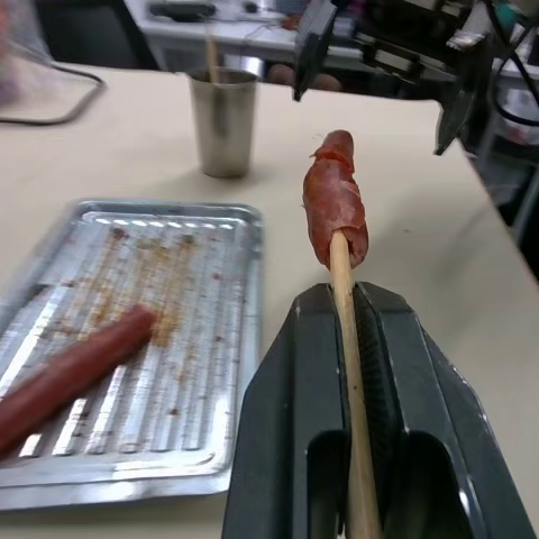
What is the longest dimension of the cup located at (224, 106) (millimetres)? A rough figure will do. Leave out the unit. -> 99
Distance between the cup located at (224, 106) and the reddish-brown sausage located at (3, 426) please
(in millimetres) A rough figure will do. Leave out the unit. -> 295
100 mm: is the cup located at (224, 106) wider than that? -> no
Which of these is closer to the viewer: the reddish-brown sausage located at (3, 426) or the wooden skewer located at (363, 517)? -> wooden skewer
